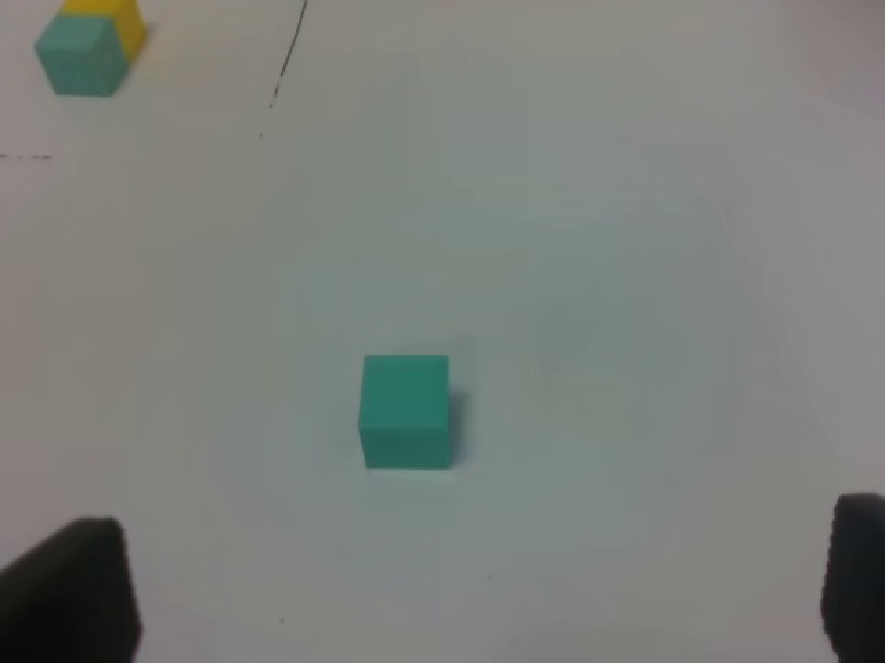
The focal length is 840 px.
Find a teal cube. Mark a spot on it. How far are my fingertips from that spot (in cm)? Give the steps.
Where the fingertips would meet: at (462, 542), depth: about 12.0 cm
Teal cube: at (405, 412), depth: about 37.7 cm
Forward = object depth - fingertip depth = 37.7 - 12.0 = 25.7 cm
Right of the fingertips: about -2.0 cm
Down from the fingertips: about 0.6 cm
Distance = sqrt(forward^2 + right^2 + down^2) = sqrt(25.7^2 + (-2.0)^2 + 0.6^2) = 25.8 cm
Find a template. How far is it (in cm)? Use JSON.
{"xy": [86, 49], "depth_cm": 53.9}
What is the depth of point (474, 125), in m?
0.559
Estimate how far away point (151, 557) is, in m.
0.368
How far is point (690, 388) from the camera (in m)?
0.426
